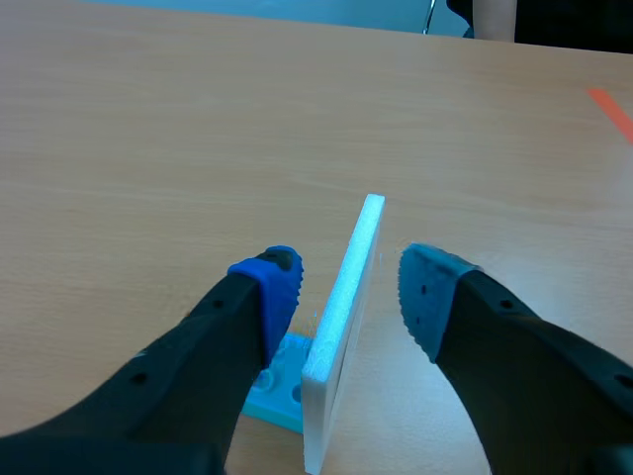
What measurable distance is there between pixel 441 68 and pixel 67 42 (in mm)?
363

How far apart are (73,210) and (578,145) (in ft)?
1.213

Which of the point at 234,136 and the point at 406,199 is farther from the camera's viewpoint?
the point at 234,136

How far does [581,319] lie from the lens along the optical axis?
0.208m

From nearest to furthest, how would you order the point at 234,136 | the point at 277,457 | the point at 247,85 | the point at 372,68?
1. the point at 277,457
2. the point at 234,136
3. the point at 247,85
4. the point at 372,68

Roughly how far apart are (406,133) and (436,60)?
13.8 cm

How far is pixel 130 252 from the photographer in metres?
0.215

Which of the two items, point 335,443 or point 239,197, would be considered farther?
point 239,197

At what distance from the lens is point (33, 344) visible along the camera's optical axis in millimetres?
178

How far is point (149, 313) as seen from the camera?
7.58 inches

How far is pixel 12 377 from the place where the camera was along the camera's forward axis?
0.552ft

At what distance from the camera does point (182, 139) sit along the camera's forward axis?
284 mm

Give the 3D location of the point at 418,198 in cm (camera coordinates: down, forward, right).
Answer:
(-3.1, 25.8, 6.6)

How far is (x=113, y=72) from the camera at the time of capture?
33.8 cm

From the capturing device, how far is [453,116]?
0.325 m

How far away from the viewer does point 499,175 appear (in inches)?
10.99

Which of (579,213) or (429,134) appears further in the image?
(429,134)

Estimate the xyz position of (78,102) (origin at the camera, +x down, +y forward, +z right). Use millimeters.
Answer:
(-113, 306, -192)

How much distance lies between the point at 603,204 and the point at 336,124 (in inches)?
7.87

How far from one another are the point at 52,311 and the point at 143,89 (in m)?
0.212

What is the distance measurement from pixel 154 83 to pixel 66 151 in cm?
10.4

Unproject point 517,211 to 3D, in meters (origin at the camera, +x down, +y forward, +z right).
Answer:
(-0.022, 0.257, 0.131)

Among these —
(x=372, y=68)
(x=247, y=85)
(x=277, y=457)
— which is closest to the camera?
(x=277, y=457)
